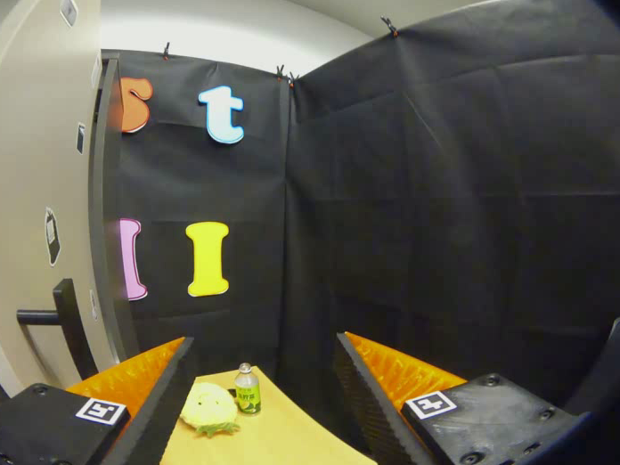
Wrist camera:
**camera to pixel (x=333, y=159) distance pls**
Around 108.5 cm.

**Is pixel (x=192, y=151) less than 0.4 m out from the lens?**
no

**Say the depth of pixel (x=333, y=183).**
That's 109.2 cm.

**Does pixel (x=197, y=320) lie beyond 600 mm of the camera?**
yes

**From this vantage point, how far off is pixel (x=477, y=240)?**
Roughly 69.6 cm.

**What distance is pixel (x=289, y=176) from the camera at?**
Depth: 127.3 cm.

